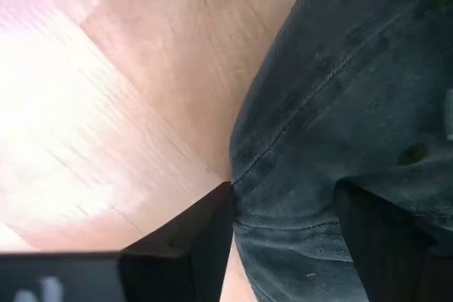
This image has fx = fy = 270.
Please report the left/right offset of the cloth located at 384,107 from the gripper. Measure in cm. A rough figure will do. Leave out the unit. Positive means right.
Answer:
3
